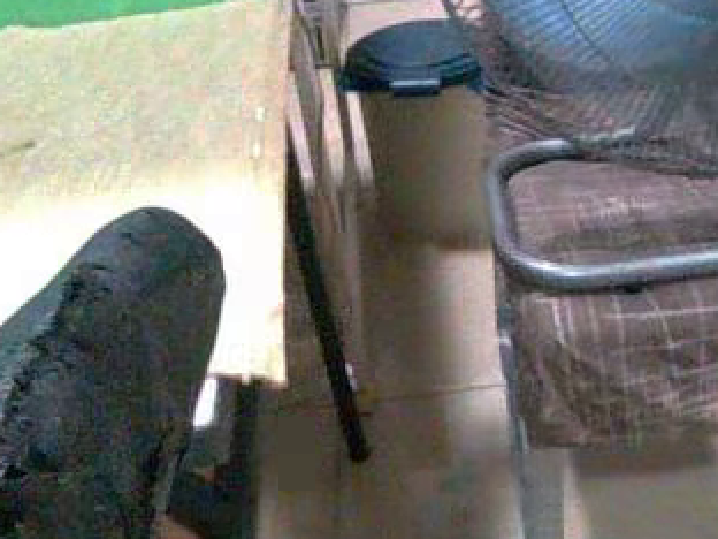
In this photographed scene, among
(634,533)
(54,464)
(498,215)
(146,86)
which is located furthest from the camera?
(634,533)

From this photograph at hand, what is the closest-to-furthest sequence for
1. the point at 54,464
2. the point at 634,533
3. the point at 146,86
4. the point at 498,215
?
the point at 54,464 → the point at 146,86 → the point at 498,215 → the point at 634,533

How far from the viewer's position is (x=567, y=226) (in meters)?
0.715

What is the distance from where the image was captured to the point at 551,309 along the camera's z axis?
65.9 cm

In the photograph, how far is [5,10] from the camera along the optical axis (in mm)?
542

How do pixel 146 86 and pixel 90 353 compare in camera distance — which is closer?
pixel 90 353

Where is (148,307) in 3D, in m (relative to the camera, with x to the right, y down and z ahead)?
(-0.018, 0.003, 0.084)

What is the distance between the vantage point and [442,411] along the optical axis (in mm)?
1081

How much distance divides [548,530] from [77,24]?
56.7 cm

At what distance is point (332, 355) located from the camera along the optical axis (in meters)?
0.974

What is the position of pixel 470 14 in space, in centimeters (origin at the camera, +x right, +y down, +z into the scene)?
(8.9, -20.1, 72.0)

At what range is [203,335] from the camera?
0.317ft

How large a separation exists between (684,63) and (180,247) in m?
0.636

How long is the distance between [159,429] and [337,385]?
92.7cm

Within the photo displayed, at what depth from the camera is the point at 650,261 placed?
2.151 feet

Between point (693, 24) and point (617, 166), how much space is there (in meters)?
0.168

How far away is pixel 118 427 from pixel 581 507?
932 millimetres

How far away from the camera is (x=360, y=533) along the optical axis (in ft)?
3.196

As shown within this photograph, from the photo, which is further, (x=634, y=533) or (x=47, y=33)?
(x=634, y=533)

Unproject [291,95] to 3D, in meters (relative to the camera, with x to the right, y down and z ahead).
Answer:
(-0.035, -0.092, 0.493)

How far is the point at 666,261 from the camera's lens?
2.145 feet

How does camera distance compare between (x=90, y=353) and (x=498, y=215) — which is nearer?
(x=90, y=353)

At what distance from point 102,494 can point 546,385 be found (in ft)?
2.098
